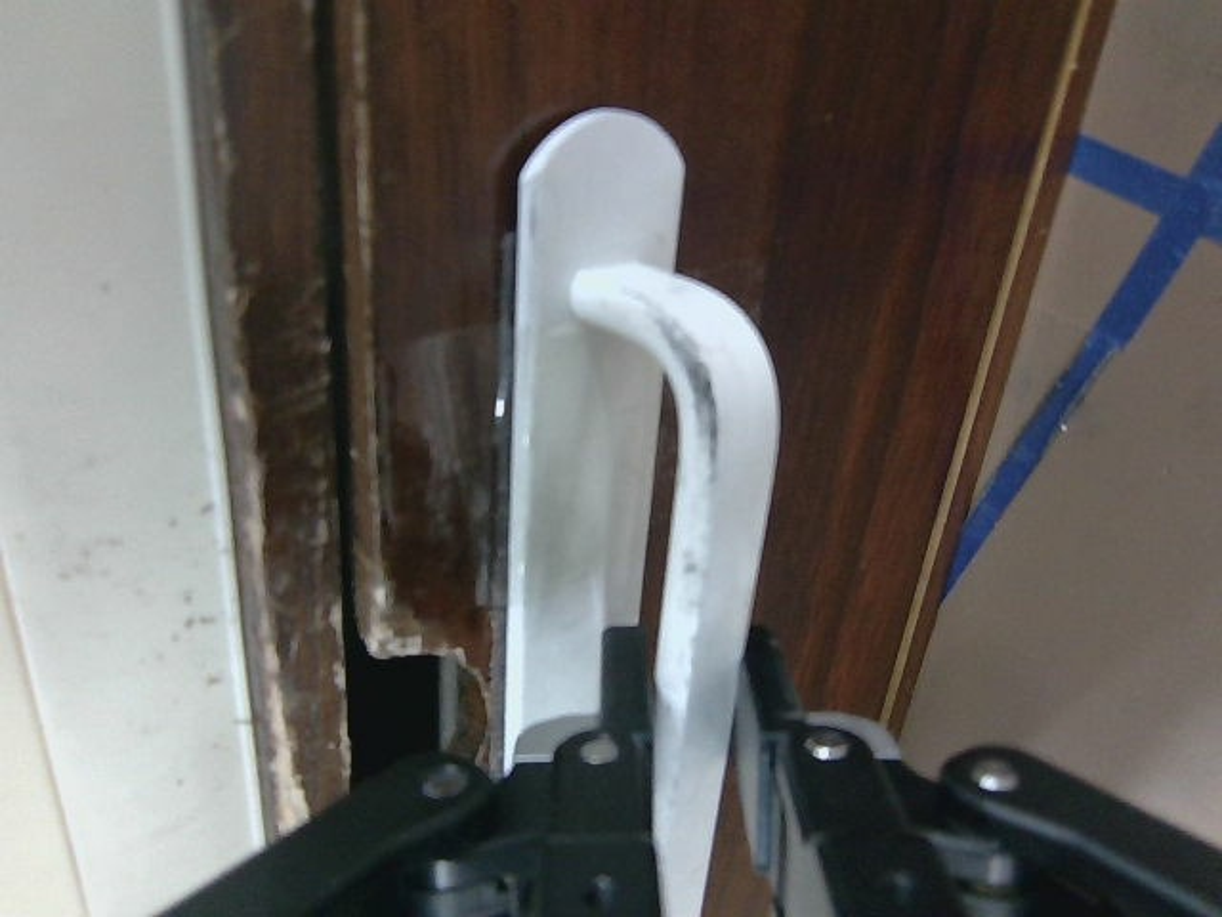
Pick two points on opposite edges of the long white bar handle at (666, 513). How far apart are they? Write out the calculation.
Actual size: about 4.1 cm
Endpoints: (510, 509), (765, 516)
Size in the image = sqrt((765 - 510)^2 + (516 - 509)^2) = 255 px
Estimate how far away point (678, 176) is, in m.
0.141
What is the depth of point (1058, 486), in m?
0.247
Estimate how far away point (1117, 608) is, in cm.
24.1
